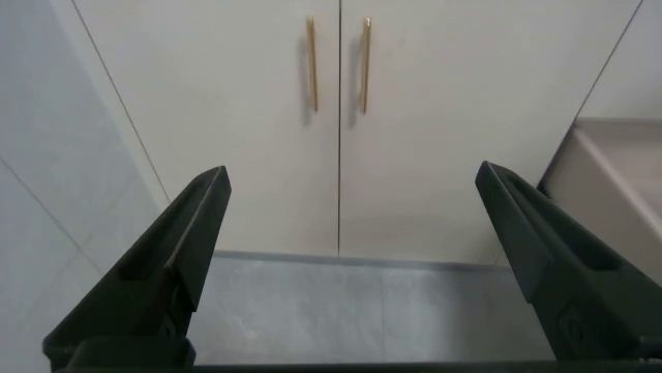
Which one is farther, camera-wise: the grey floor tiles at <341, 300> or the spot at pixel <207, 89>?
The grey floor tiles at <341, 300>

Camera distance of the spot at pixel <624, 236>?
481mm

If I'm looking through this camera, how far away is the double cabinet doors at <341, 123>?
614mm

How far from the grey floor tiles at <341, 300> is the double cabinet doors at <341, 123>?
520mm

